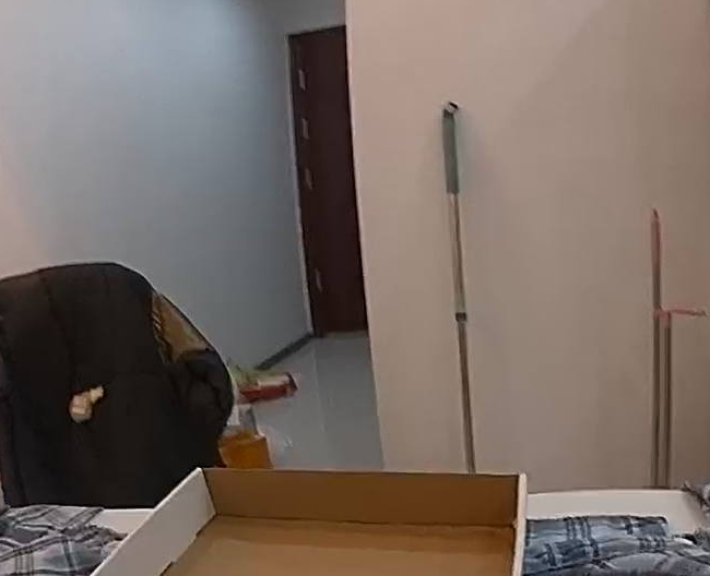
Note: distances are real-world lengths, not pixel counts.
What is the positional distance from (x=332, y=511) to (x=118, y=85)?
2.76m

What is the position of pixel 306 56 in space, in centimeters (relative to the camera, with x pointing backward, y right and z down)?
(-449.1, -38.2, -162.0)

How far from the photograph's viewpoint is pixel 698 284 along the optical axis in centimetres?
153.6

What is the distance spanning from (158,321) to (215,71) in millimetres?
2431

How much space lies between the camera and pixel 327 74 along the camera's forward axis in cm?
446.0

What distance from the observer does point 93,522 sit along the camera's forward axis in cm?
53.0

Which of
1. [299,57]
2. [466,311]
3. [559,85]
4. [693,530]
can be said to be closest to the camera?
[693,530]

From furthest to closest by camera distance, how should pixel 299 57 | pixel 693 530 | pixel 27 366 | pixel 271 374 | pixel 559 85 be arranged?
1. pixel 299 57
2. pixel 271 374
3. pixel 559 85
4. pixel 27 366
5. pixel 693 530

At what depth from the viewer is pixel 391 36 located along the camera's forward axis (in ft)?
5.62

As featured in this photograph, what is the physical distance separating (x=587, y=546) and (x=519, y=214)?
1.37 meters

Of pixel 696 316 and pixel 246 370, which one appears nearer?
pixel 696 316

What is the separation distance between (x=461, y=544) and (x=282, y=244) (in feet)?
13.20

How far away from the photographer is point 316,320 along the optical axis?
185.48 inches

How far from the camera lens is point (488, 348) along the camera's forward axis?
5.682 feet

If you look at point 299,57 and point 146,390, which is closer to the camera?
point 146,390

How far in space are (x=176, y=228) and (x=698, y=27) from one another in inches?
96.90

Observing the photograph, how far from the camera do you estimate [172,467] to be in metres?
1.54

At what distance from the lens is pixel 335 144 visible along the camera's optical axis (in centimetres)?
449.6

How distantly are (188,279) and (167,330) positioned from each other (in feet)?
5.71

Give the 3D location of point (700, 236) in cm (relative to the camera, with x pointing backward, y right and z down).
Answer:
(-152.2, 84.7, -15.9)

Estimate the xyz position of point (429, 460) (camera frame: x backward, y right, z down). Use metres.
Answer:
(-1.828, 0.206, 0.483)

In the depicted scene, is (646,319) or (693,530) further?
(646,319)

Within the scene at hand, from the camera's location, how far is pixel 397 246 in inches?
70.05
